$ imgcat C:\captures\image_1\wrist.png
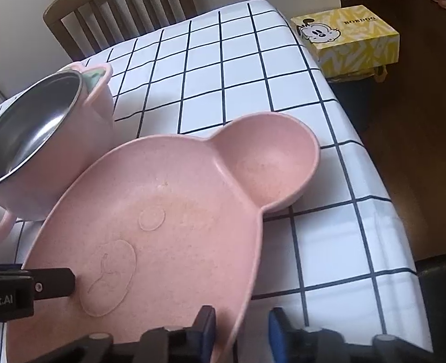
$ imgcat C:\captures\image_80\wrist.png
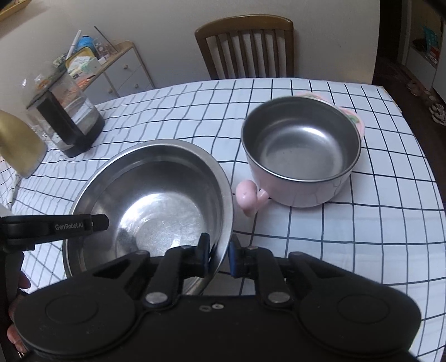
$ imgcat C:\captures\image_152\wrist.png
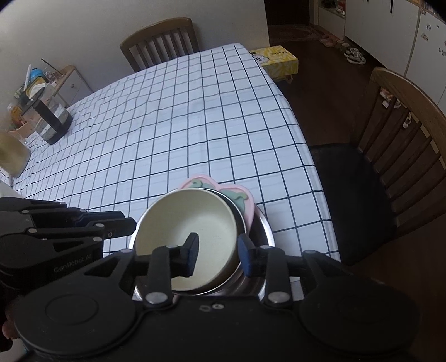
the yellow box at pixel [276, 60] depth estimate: 102.8 cm.
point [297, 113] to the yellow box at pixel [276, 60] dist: 43.1 cm.
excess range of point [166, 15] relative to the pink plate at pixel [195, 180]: 59.4 cm.
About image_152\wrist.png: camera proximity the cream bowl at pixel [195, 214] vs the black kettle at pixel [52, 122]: The cream bowl.
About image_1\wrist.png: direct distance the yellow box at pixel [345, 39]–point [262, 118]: 85.1 cm.
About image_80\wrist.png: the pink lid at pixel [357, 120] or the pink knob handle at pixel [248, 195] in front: The pink knob handle.
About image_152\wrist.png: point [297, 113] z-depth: 132.0 cm.
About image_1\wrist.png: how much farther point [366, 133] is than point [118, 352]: 107.9 cm.
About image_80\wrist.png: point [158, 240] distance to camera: 18.6 cm.
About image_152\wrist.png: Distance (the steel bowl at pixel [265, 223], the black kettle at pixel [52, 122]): 65.7 cm.
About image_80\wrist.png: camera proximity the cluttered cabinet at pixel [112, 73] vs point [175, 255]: Point [175, 255].
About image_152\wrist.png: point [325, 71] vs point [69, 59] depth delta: 61.6 cm.
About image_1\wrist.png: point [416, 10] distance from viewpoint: 166.4 cm.
